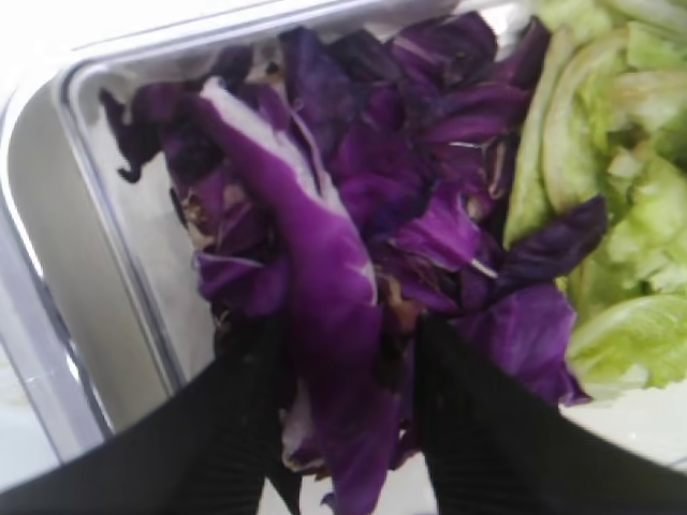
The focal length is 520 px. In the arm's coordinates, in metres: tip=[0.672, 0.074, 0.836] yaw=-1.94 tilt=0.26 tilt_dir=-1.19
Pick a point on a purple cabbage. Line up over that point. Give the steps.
Purple cabbage: at (322, 248)
Going straight down, the gripper lands at: (349, 354)
Gap right in the image ≈ -0.006 m
Gap up in the image ≈ 0.026 m
Image right, in the arm's axes = (cos(yaw), sin(yaw)) = (cos(-1.94), sin(-1.94)) = (-0.361, -0.933)
Image up, in the arm's axes = (-sin(yaw), cos(yaw)) = (0.933, -0.361)
Move = gap right × image right + gap up × image up = -0.006 × (-0.361, -0.933) + 0.026 × (0.933, -0.361) = (0.026, -0.004) m
New position = tip + move = (0.672, 0.074) + (0.026, -0.004) = (0.698, 0.070) m
Length of the move = √(0.026² + (-0.004)²) = 0.026 m
Lined up before moving (within 0.02 m)? 0.026 ≥ 0.02, so no
